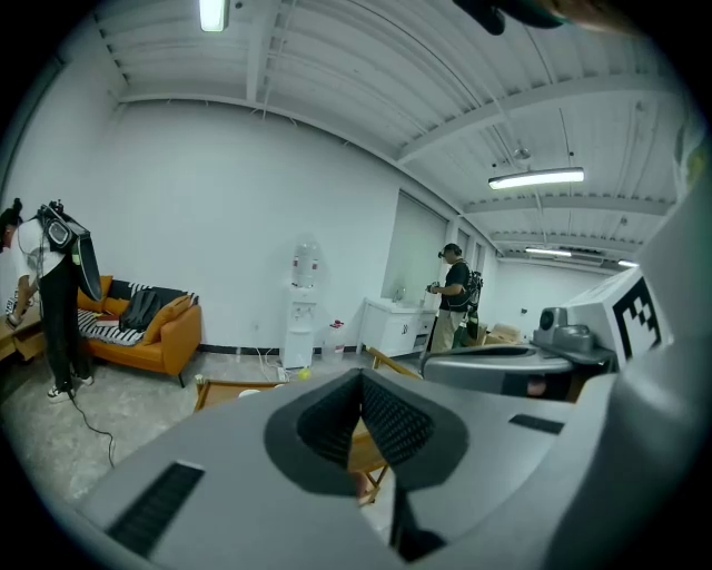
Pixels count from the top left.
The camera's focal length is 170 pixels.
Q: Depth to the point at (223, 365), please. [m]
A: 1.34 m
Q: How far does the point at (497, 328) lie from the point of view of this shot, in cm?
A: 276 cm
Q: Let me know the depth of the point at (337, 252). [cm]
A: 198 cm
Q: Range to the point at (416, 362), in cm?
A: 228 cm
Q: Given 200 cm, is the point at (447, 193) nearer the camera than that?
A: No
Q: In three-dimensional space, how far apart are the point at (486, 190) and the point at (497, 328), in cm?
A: 265 cm
